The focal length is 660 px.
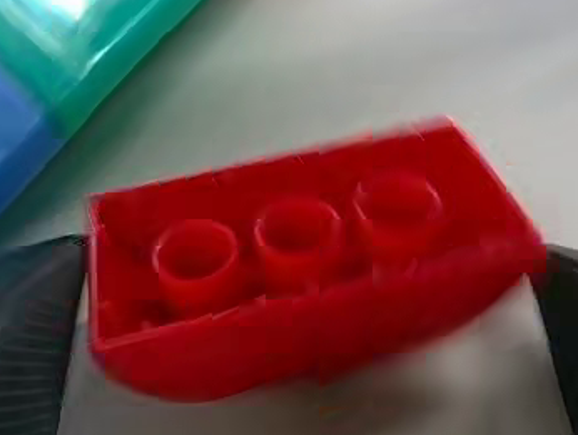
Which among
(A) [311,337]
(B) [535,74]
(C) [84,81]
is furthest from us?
(B) [535,74]

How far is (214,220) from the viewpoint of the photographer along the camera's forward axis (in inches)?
3.85

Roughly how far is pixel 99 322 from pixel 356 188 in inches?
1.69

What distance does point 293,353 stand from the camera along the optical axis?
0.297 feet

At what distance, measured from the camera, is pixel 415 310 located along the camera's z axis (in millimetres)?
89

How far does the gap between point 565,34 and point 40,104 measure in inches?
4.67

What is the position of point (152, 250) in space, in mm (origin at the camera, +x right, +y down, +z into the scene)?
(-20, 5, 97)

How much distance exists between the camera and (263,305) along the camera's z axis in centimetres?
8.2

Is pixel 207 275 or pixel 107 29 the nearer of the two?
pixel 207 275

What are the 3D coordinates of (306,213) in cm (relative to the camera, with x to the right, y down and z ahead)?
(0.2, -0.1, 9.2)

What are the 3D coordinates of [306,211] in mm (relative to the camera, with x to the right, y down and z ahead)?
(2, -1, 92)

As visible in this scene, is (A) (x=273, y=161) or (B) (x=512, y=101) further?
(B) (x=512, y=101)

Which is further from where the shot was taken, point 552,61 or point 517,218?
point 552,61

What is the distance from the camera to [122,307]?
88mm

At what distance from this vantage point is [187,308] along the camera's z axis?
8.7 cm

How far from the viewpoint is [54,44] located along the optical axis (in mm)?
114

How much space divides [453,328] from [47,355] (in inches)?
2.38

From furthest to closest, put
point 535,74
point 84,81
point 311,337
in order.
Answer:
point 535,74 → point 84,81 → point 311,337

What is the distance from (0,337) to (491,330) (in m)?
0.075

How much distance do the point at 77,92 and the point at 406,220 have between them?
0.062m

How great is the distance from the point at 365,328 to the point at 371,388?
0.017m

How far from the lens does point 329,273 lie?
3.50 inches

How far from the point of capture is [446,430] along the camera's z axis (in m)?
0.096
